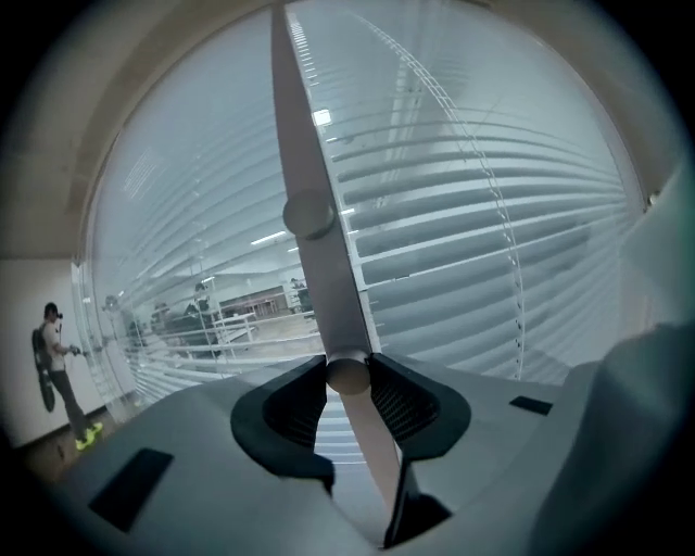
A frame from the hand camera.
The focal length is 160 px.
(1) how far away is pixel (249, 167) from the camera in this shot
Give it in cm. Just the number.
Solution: 15.2
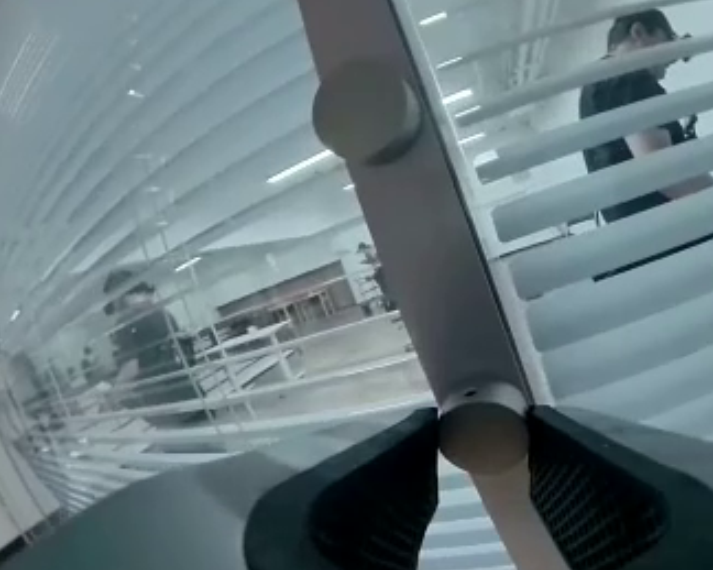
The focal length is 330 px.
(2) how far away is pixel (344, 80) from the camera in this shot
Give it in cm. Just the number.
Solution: 10.5
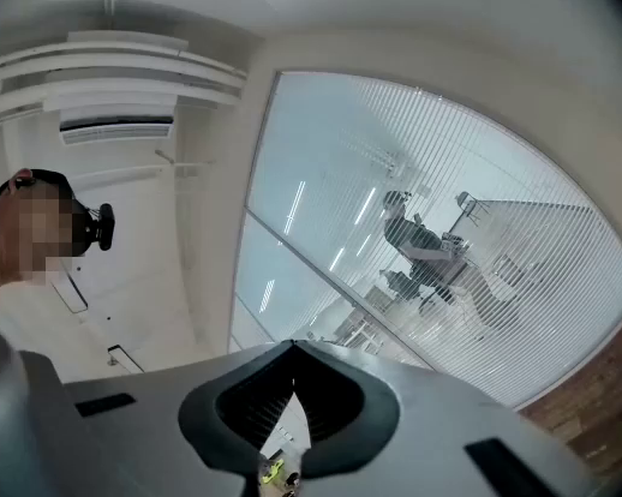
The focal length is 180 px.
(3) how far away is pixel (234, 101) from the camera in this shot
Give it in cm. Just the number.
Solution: 107.6
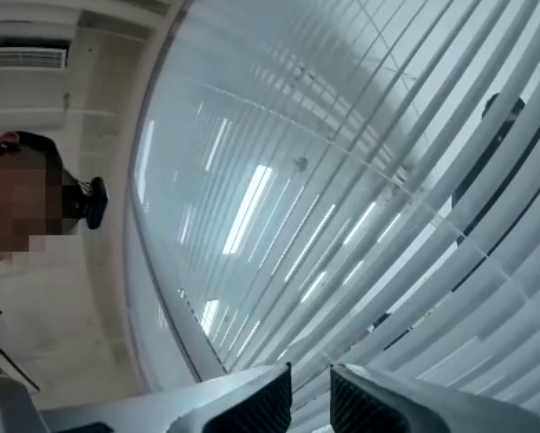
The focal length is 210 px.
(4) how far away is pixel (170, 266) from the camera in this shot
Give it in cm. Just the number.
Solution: 56.6
